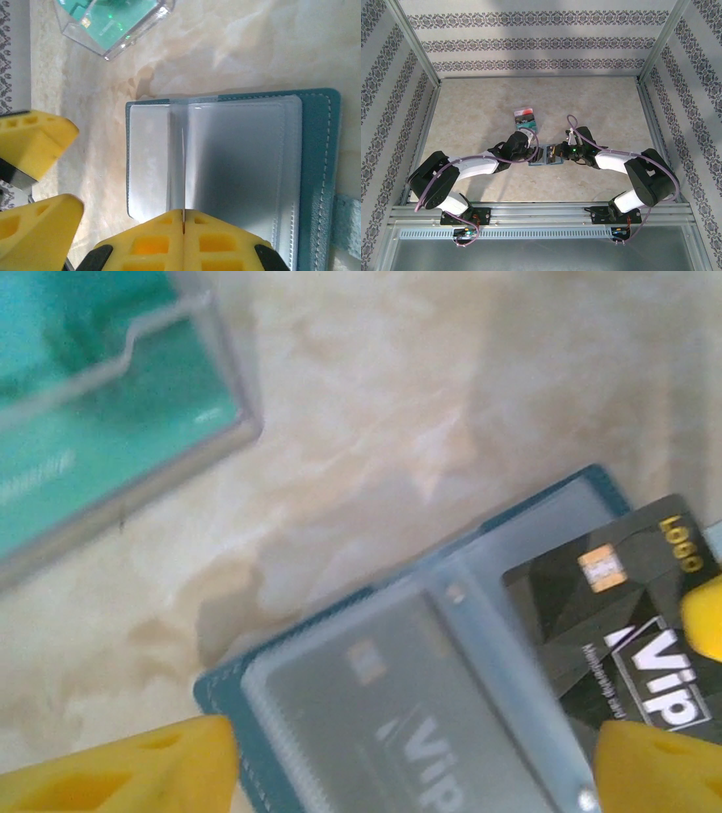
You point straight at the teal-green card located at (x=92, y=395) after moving 8.4 cm to the left and 5.1 cm up.
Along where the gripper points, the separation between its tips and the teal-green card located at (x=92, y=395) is 6.8 cm.
